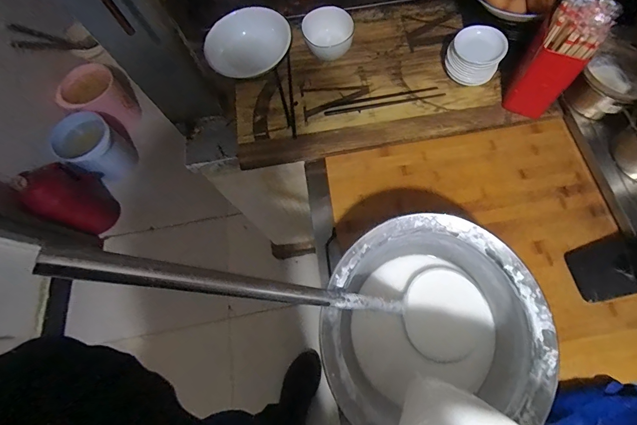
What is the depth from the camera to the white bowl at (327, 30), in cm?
71.9
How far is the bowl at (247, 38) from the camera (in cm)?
69.4
